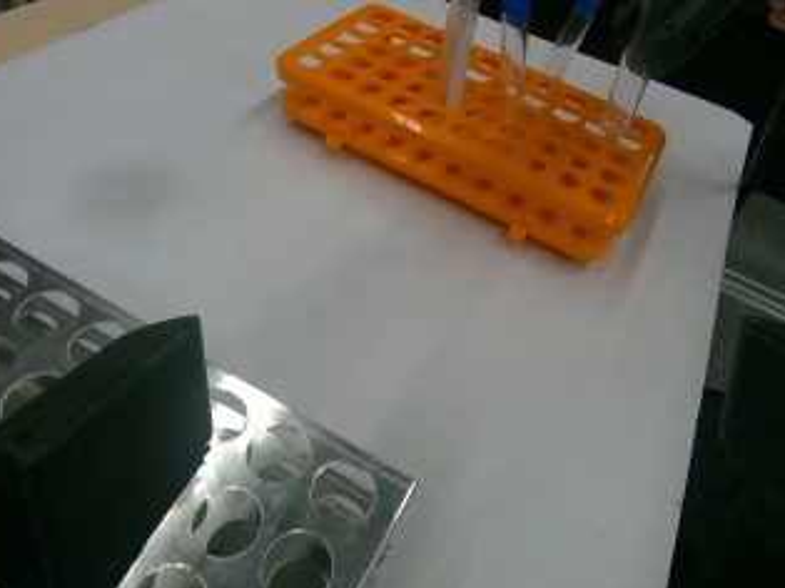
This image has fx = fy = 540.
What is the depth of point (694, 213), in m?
0.393
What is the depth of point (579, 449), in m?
0.262
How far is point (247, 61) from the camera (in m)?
0.425
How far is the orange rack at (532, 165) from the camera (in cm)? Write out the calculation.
Real span ≈ 24.2 cm
Edges: (288, 50), (639, 205)
Apparent span = √((639 − 288)² + (205 − 50)²) = 384 px
Distance from the camera = focal length × real span / apparent span = 540 × 24.2 / 384 = 34.0 cm
